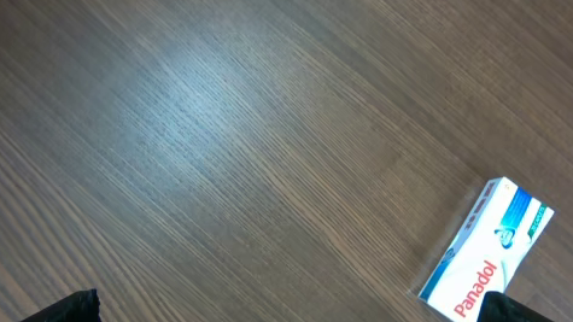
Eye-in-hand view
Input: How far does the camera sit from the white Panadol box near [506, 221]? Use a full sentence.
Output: The camera sees the white Panadol box near [506, 221] at a depth of 0.309 m.
